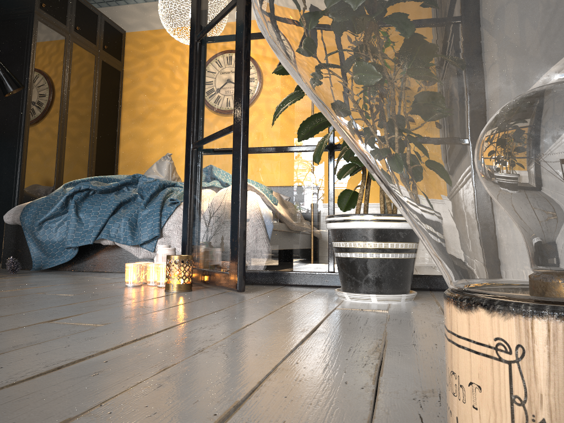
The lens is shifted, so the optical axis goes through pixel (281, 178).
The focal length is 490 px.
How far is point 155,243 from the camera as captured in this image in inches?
109

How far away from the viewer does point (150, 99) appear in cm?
554

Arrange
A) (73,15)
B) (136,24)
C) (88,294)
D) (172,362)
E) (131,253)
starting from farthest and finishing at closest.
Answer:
1. (136,24)
2. (73,15)
3. (131,253)
4. (88,294)
5. (172,362)

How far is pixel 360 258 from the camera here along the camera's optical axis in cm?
165

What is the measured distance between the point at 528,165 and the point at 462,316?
112mm

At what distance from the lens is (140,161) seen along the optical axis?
17.9 feet

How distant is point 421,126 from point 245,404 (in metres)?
0.47

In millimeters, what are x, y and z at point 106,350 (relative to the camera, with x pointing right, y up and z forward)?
(-312, -306, 864)

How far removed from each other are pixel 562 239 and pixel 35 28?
15.8ft

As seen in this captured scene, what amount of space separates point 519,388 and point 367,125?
16 centimetres

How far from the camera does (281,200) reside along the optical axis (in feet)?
7.51

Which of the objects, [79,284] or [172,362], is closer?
[172,362]

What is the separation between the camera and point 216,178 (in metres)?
2.11

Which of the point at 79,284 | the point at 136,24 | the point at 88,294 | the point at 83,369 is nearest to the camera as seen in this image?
the point at 83,369

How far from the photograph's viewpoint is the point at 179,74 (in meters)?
5.50

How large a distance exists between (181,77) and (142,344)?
4859mm

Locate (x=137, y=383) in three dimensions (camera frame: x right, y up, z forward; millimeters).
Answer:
(-199, -282, 669)

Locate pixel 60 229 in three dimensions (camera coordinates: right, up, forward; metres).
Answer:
(-1.35, -0.31, 2.99)

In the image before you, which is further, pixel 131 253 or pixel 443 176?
pixel 131 253

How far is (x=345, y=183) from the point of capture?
2.23m

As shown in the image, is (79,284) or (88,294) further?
(79,284)

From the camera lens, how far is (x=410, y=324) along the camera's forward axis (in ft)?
3.98

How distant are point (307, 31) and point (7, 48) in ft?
15.7
